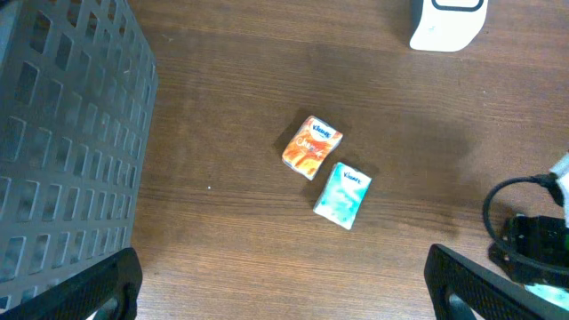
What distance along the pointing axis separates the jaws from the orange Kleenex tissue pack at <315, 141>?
about 11.8 in

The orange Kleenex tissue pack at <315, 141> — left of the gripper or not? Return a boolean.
false

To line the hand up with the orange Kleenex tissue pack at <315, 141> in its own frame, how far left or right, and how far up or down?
right by 1.6 in and down by 3.1 in

